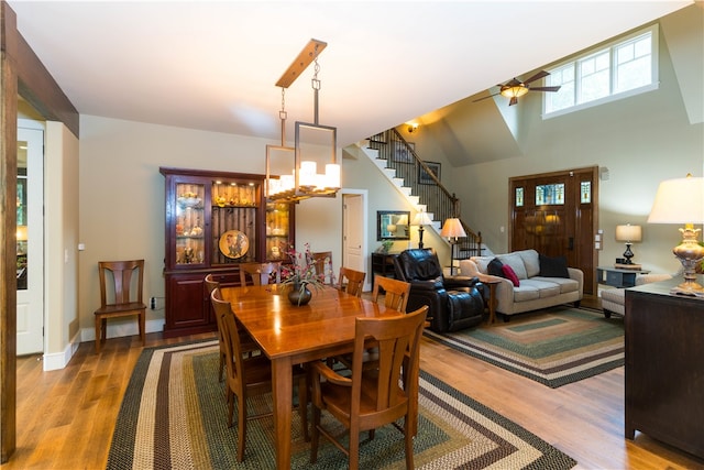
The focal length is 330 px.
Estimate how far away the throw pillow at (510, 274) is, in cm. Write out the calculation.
Edge pixels: (502, 265), (518, 286)
Actual size ≈ 39.6 cm
Size in the image = √((518 − 502)² + (286 − 265)²) = 26 px
Depth = focal length × actual size / size in the image = 330 × 39.6 / 26 = 502.6 cm
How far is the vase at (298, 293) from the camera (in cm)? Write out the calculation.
Edge pixels: (288, 294), (312, 294)
Actual size ≈ 18.2 cm
Size in the image = 312 − 288 = 24 px
Depth = focal length × actual size / size in the image = 330 × 18.2 / 24 = 250.2 cm
